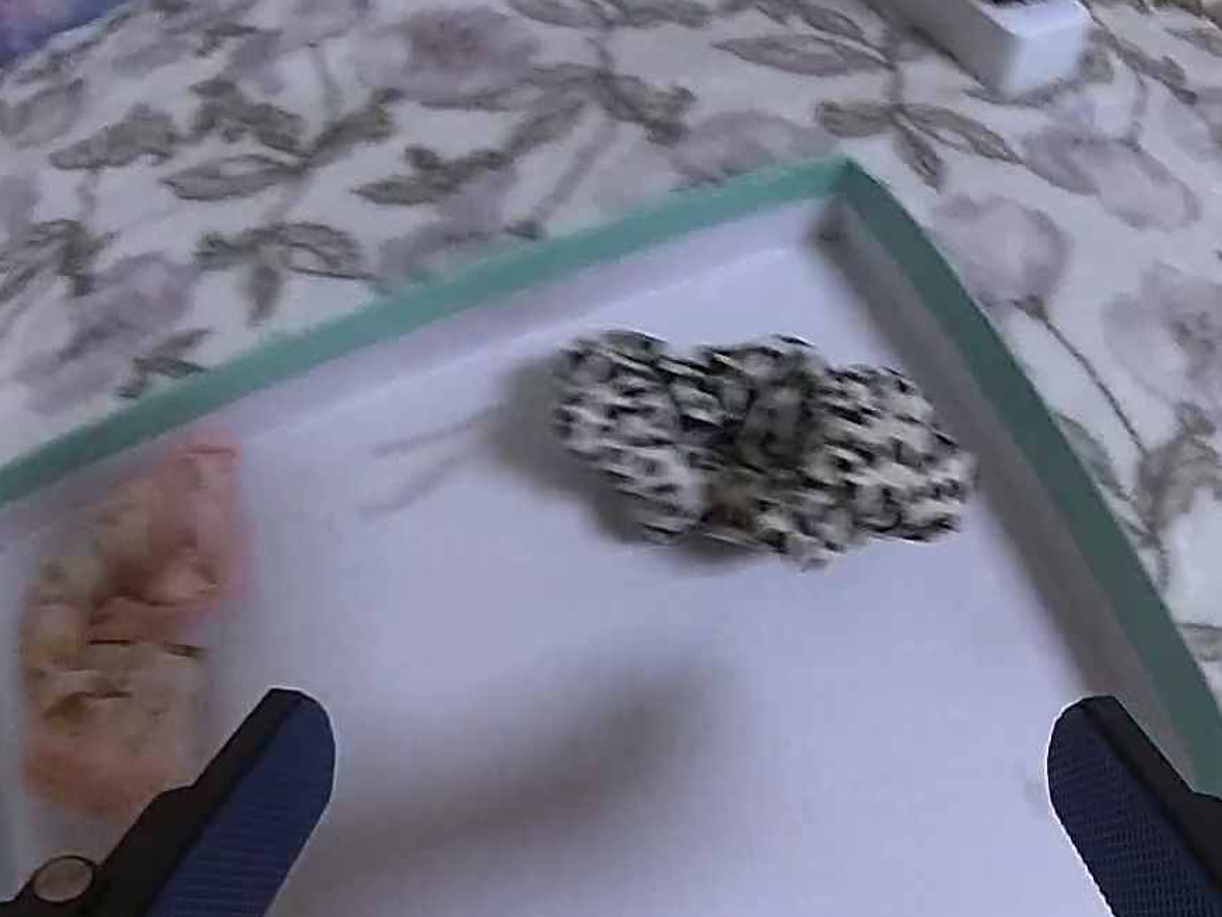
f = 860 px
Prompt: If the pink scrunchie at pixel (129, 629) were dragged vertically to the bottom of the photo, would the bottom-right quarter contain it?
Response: no

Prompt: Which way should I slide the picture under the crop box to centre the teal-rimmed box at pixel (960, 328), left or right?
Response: left

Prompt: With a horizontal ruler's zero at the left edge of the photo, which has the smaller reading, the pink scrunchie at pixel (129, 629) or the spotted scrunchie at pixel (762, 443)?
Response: the pink scrunchie

